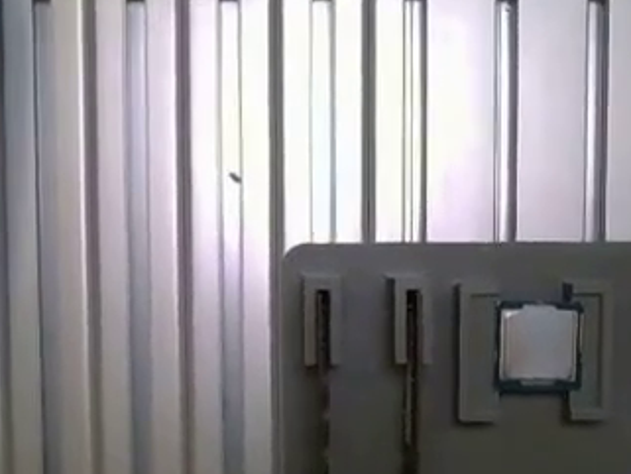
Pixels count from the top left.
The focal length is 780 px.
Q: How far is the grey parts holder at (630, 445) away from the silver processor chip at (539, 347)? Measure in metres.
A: The distance is about 0.063 metres.
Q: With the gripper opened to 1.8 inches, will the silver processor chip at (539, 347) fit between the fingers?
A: yep
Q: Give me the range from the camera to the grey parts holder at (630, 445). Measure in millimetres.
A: It's 336 millimetres away.
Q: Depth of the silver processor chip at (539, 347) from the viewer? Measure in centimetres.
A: Depth: 32.2 centimetres.
